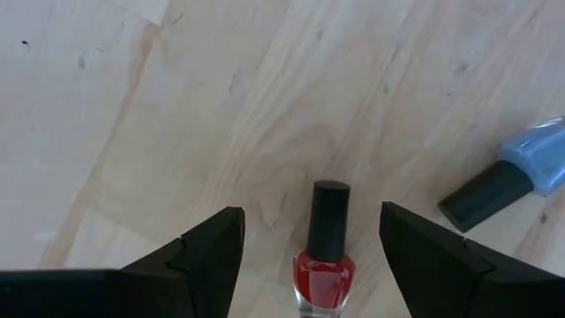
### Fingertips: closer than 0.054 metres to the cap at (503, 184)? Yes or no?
No

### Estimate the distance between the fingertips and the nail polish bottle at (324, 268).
29 millimetres

